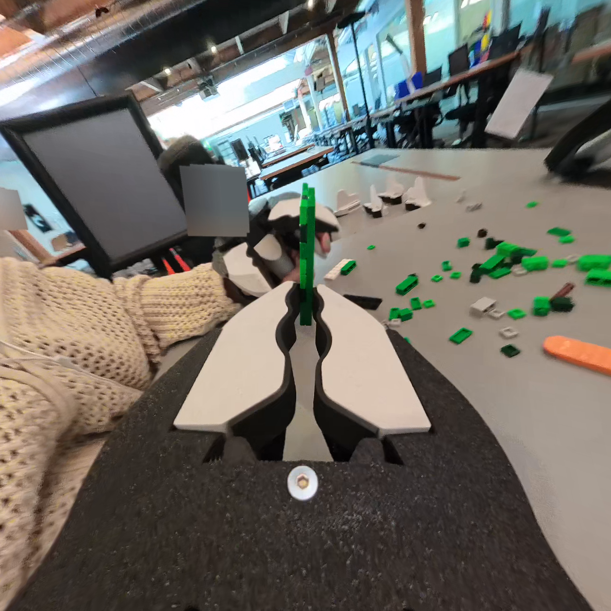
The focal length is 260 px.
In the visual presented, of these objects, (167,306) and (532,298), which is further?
(167,306)

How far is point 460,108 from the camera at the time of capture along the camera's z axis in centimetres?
283.3

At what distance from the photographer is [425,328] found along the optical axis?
0.723ft

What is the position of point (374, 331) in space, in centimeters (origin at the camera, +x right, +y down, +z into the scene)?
(2.5, 0.9, 9.4)

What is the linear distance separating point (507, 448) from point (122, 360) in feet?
1.16

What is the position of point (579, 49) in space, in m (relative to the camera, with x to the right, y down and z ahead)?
(3.472, -3.242, 3.246)

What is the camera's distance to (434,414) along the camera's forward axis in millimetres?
66

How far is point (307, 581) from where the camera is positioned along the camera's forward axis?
1.51 inches

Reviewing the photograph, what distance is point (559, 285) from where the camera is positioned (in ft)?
0.68

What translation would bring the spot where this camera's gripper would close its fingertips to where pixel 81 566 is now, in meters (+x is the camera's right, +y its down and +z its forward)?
(-0.035, 0.050, -0.104)

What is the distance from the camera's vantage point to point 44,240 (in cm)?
410.4

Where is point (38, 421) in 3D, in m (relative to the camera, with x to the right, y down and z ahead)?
(-0.196, 0.085, 0.188)

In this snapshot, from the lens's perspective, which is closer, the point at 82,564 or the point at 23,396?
the point at 82,564

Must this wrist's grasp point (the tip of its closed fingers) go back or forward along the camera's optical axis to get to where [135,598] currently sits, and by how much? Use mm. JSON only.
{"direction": "back", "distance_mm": 107}

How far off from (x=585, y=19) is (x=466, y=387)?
559.0 centimetres

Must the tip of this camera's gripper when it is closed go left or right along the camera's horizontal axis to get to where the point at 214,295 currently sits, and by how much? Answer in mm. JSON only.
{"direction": "left", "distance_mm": 124}

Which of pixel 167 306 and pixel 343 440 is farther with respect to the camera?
pixel 167 306

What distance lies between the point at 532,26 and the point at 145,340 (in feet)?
19.78

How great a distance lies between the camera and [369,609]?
1.43 inches

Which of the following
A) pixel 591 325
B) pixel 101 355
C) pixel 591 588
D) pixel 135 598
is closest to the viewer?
pixel 135 598

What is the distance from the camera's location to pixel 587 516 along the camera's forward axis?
10.8 cm

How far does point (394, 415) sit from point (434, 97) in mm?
3636

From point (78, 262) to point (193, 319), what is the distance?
12.335 feet

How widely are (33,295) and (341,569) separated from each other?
1.233 feet

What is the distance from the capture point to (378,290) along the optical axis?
0.29 m

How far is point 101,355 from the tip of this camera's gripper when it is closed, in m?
0.26

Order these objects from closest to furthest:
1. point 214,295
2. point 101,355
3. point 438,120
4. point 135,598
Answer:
point 135,598 → point 101,355 → point 214,295 → point 438,120
